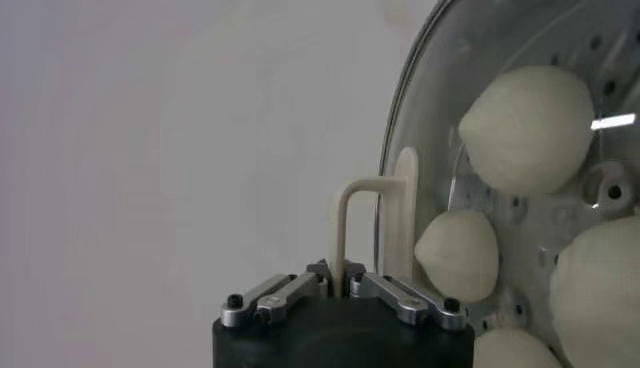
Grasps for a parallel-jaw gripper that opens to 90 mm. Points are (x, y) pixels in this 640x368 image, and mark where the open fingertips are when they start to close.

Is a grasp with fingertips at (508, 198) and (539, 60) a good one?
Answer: Yes

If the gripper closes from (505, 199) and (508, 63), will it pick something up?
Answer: Yes

